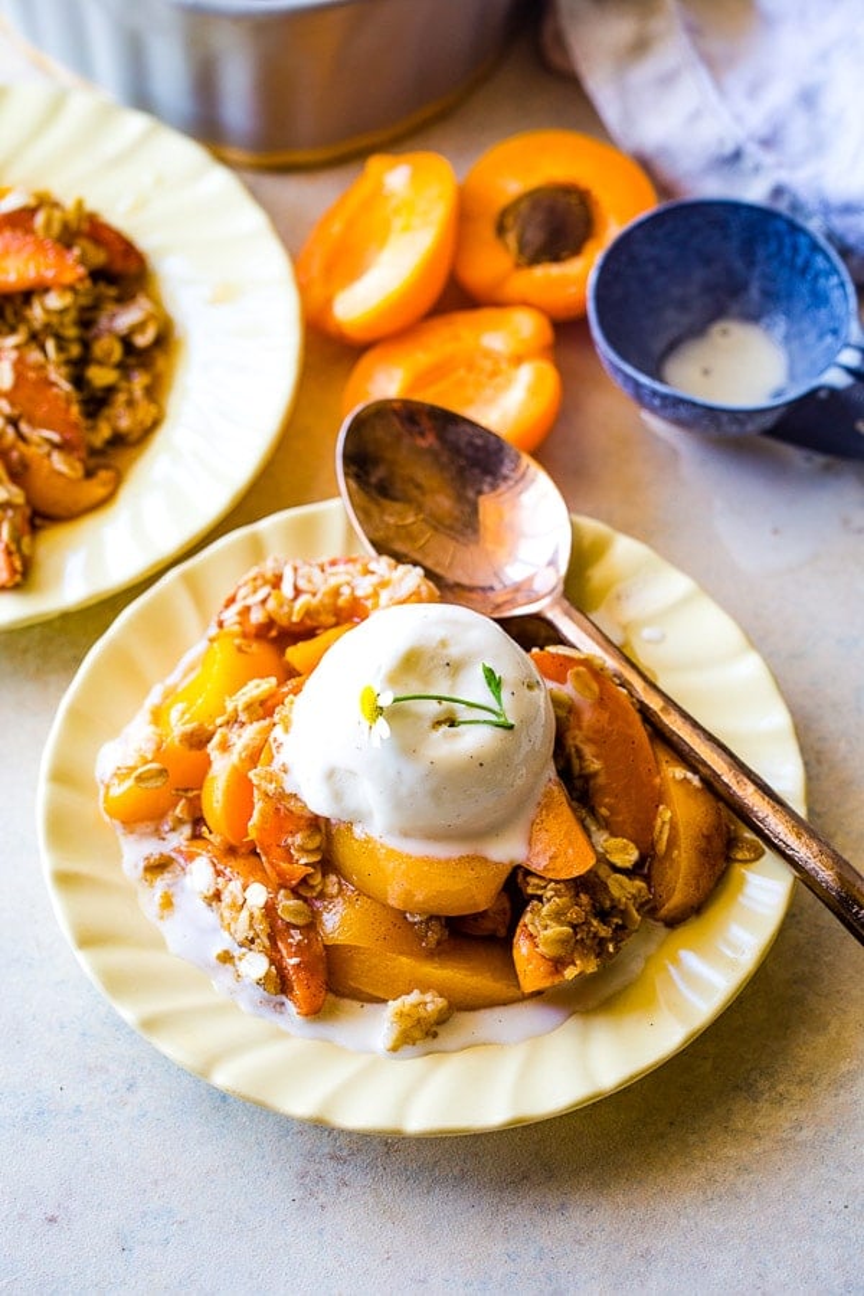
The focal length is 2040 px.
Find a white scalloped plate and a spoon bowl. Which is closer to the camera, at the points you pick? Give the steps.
White scalloped plate: at (437, 1076), depth ≈ 46.6 cm
Spoon bowl: at (455, 504), depth ≈ 54.4 cm
Depths: 46.6 < 54.4
Answer: white scalloped plate
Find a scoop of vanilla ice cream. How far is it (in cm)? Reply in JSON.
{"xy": [421, 736], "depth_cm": 45.9}
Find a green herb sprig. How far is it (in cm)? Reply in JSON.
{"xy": [450, 722], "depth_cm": 46.1}
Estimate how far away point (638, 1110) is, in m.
0.501
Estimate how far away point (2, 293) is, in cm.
58.2
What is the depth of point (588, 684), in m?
0.488
